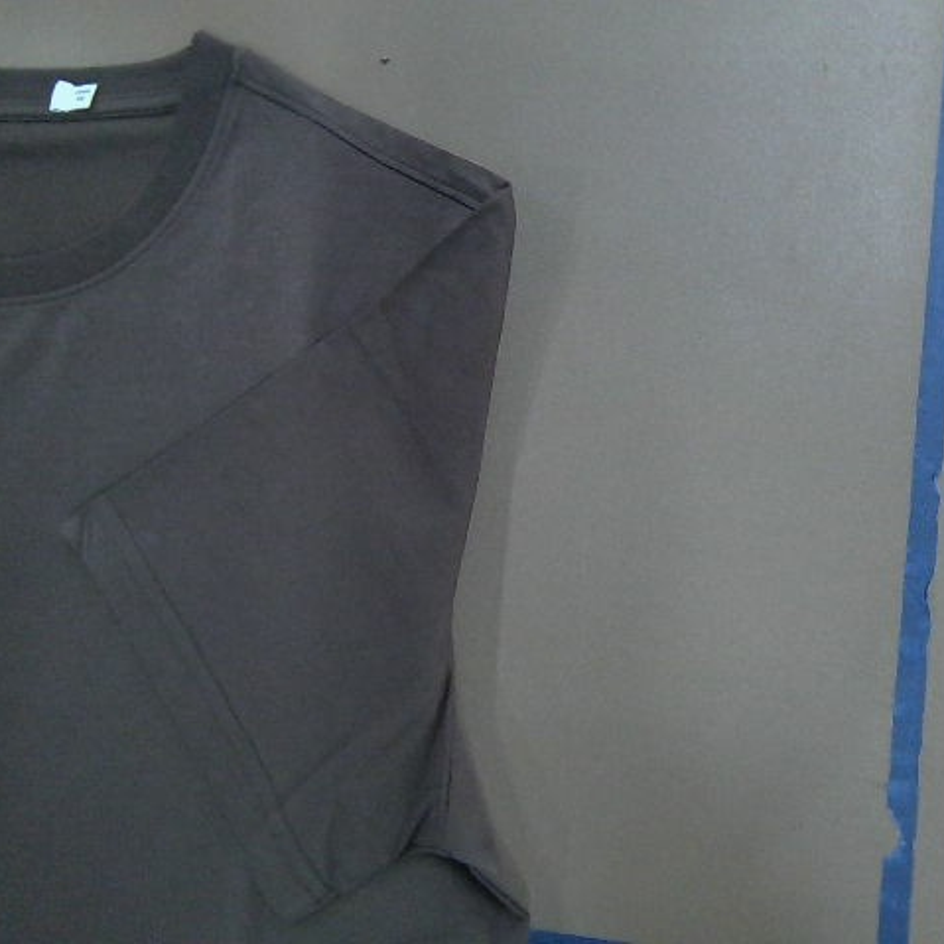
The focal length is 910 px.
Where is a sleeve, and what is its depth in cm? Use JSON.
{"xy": [272, 560], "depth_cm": 34.5}
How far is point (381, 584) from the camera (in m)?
0.34
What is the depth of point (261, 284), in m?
0.36
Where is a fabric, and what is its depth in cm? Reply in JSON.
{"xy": [219, 292], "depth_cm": 35.9}
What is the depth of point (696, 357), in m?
0.33
